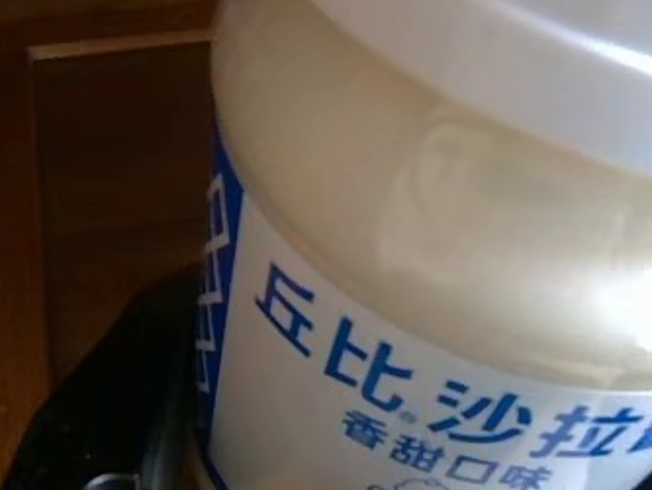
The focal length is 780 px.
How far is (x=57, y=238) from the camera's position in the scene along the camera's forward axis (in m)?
0.142

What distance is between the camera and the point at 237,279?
0.215ft

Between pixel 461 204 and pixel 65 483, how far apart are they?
4.2 cm

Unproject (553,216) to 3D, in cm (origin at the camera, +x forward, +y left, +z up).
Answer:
(5.2, -1.5, 0.2)

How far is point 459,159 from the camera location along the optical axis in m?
0.052

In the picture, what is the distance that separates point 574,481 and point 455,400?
1.6cm

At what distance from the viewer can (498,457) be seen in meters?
0.063

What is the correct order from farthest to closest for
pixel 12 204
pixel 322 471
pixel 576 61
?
pixel 12 204 > pixel 322 471 > pixel 576 61

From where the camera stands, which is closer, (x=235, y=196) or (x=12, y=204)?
(x=235, y=196)

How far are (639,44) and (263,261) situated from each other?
3.1 centimetres

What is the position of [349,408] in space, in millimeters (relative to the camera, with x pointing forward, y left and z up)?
(64, -2, -14)

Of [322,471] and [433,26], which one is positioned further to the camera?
[322,471]

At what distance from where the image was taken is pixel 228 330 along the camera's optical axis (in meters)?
0.069

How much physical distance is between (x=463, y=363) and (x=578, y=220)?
0.013 metres

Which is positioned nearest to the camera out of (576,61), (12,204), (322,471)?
(576,61)

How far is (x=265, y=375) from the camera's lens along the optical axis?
6.8cm

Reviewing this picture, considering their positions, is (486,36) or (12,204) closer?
(486,36)

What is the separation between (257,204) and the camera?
0.198 ft

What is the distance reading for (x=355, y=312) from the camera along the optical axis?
0.058m

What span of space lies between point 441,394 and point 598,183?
0.020 m

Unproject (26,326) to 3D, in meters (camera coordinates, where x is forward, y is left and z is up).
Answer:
(0.127, 0.049, -0.013)

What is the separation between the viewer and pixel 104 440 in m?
0.072
